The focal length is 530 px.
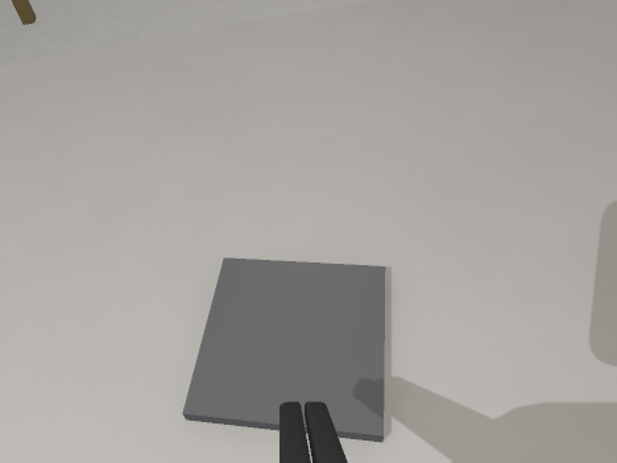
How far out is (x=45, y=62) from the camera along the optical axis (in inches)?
13.59

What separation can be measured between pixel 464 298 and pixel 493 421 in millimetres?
46

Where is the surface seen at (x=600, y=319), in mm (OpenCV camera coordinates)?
(103, 31, 198)

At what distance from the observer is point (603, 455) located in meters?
0.168

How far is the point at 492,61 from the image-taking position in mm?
308

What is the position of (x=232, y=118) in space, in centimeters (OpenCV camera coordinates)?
(-4.2, -6.3, 29.0)

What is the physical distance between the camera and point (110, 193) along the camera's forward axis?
0.256 meters

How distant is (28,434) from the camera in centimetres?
17.9

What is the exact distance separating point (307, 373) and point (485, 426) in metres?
0.059

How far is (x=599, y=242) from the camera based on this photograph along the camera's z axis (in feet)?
0.722

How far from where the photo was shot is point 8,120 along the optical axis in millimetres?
303

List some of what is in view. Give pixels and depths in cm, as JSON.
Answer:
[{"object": "tile", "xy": [293, 346], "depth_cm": 19.0}]

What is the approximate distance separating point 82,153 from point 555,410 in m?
0.246

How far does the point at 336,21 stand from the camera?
352mm
